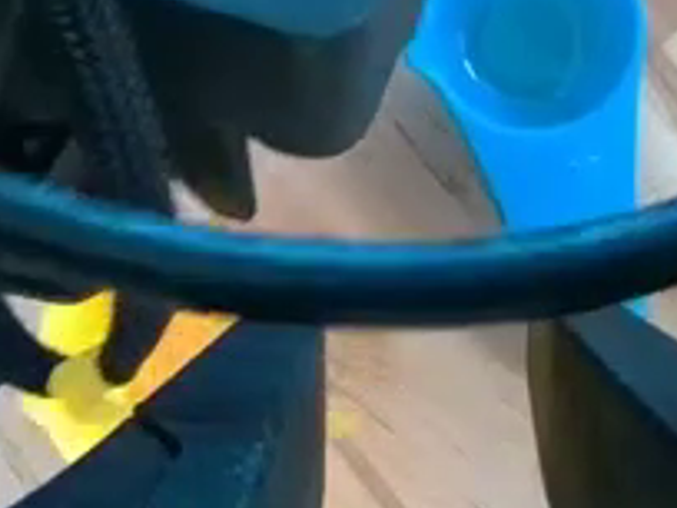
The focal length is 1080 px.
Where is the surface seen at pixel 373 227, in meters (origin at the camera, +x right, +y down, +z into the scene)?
(0.011, -0.009, 0.332)

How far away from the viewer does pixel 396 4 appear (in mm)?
146

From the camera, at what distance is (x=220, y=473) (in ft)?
0.22

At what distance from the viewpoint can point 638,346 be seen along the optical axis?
0.290ft

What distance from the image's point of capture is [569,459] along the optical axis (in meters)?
0.09

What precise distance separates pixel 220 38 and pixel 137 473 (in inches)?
3.41

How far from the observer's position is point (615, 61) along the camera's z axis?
29.6 centimetres

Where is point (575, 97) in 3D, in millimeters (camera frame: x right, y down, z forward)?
(68, -45, 306)

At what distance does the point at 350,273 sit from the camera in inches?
2.80

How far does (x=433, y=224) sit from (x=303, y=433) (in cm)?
24.9

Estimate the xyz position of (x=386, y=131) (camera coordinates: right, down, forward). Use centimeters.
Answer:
(1.5, -3.8, 33.2)

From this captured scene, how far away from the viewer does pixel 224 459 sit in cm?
6.9

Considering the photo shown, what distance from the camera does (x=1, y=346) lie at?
0.17 m

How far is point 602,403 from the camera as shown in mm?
85
